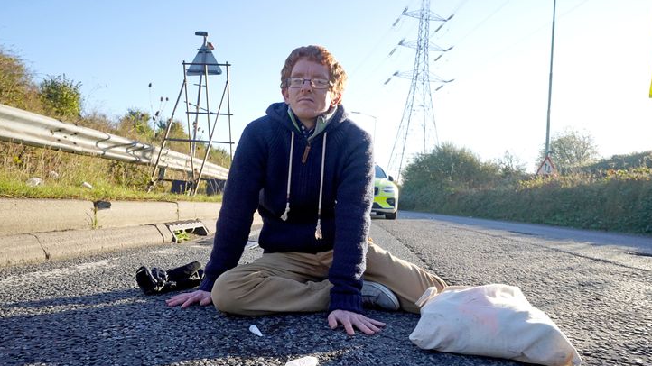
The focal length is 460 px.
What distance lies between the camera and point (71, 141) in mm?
5311

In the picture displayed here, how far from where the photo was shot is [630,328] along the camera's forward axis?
2.14 m

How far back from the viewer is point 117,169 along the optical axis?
701cm

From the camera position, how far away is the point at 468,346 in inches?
66.5

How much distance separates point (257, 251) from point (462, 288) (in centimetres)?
285

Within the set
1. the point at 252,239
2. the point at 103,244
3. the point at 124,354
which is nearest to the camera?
the point at 124,354

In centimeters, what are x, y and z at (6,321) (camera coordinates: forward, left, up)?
(191, 131, -57)

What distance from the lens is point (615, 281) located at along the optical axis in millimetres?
3437

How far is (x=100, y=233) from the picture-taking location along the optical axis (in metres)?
3.96

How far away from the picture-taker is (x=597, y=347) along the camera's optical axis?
6.08 feet

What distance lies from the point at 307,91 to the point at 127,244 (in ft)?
8.69

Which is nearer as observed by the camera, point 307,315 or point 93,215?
point 307,315

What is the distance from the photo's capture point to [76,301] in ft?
7.52

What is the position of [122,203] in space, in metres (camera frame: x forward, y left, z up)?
(4.51, 1.98, -0.20)

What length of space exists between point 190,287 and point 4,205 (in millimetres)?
1488

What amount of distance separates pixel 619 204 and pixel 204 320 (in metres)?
15.6

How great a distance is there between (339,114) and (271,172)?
0.50 meters

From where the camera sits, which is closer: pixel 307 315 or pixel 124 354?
pixel 124 354

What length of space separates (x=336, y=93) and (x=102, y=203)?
105 inches

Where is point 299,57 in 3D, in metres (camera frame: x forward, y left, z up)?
(2.55, 0.15, 0.69)

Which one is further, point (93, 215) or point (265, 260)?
point (93, 215)

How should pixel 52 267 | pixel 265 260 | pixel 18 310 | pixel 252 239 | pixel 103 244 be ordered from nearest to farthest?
pixel 18 310, pixel 265 260, pixel 52 267, pixel 103 244, pixel 252 239

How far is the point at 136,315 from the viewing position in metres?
2.09
